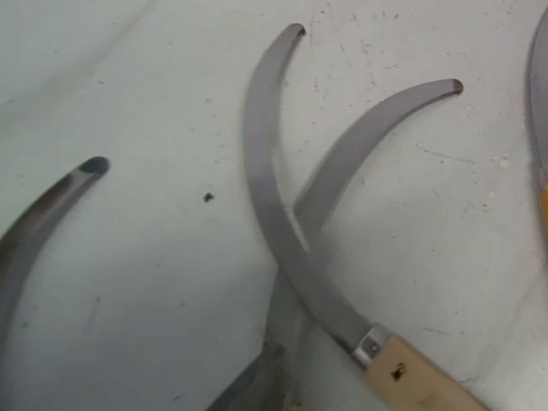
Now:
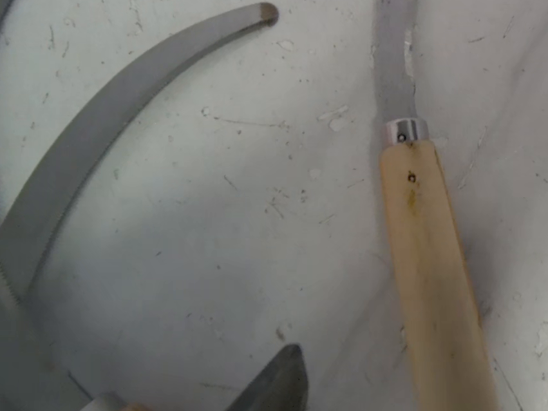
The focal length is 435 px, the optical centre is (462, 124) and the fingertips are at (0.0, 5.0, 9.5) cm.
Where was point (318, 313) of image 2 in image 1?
[498, 288]
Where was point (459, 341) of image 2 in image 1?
out of view
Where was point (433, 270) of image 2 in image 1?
out of view
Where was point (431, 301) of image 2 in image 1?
out of view
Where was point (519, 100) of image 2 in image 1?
out of view
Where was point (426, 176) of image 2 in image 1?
out of view
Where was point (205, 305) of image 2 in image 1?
[425, 275]
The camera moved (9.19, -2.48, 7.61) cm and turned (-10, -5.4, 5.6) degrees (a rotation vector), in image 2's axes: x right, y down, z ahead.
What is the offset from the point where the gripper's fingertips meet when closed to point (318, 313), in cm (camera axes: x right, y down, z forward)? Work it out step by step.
Match in image 1: (498, 288)
Lens distortion: small
Corrected for the turn = (498, 288) rotated by (10, 5.4, -5.6) degrees = (549, 201)
Disparity in x = 549 - 318 = 231 px
Pixels from centre = 549 - 462 = 87 px
Depth = (focal length × move right - pixels from centre × move ahead) / disparity = (435 × 9.19 - 87 × 7.61) / 231 = (3997.65 - 662.07) / 231 = 3335.58 / 231 = 14.4 cm
Right of the camera ≈ -4.8 cm
Down from the camera ≈ 5.9 cm
From the fingertips = (right, down, depth) - fingertips = (-4.8, 5.9, 14.4) - (0.0, 5.0, 9.5) = (-4.8, 0.9, 4.9) cm
Between the fingers? no
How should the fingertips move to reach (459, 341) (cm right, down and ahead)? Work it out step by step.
Match in image 1: out of view, so can't triangulate
Depth by eye ≈ 12.6 cm
Right of the camera ≈ -0.1 cm
Down from the camera ≈ 5.9 cm
From the fingertips = (right, down, depth) - fingertips = (-0.1, 5.9, 12.6) - (0.0, 5.0, 9.5) = (-0.1, 0.9, 3.1) cm
Between the fingers? no
